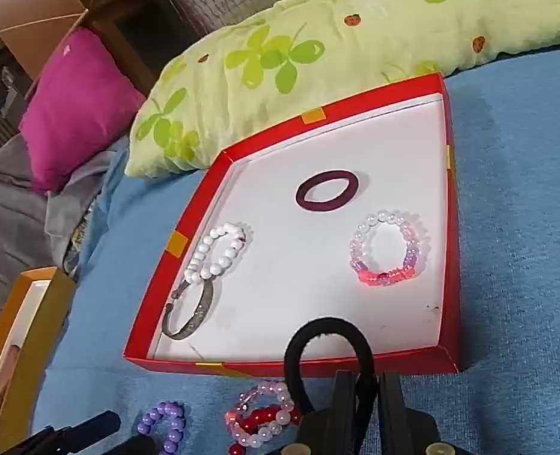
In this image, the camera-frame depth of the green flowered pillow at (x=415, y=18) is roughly 32 cm.
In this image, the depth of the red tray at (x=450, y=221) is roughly 19 cm.
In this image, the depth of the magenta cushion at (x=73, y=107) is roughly 79 cm.
